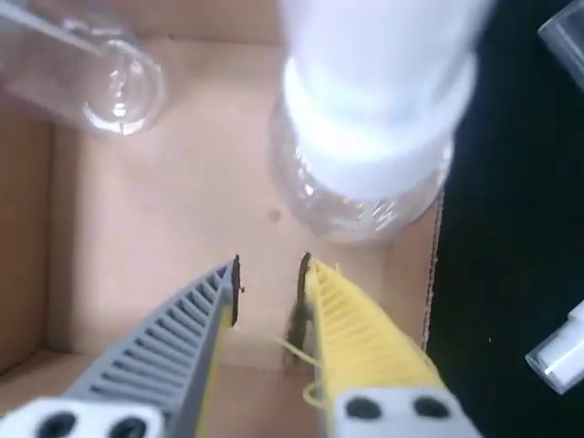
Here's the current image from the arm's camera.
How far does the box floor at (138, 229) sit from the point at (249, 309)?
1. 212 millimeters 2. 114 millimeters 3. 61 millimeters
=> 3
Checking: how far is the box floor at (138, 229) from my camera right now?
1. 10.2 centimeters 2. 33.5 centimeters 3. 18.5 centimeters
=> 3
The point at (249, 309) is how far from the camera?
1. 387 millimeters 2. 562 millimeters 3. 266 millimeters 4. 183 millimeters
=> 4
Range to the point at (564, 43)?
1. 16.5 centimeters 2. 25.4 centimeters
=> 1
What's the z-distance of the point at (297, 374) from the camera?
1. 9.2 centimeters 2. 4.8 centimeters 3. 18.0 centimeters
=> 3
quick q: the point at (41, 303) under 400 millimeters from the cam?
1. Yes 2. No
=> 1
